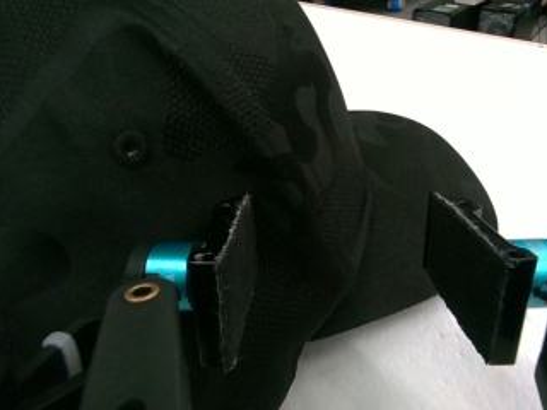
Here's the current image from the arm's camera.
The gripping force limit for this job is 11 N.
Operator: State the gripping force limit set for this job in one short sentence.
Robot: The gripping force limit is 11 N.
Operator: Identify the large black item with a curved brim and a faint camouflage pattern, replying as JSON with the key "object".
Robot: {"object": "baseball cap"}
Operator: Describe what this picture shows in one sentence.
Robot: A black camouflage-patterned baseball cap lies on a white surface, with a gripper's two black-padded jaws in front of it.
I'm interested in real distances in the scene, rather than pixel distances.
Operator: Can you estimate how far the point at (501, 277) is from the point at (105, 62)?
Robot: 11.3 cm
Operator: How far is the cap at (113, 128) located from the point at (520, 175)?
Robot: 22.3 cm
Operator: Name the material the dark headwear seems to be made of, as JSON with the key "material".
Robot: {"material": "fabric"}
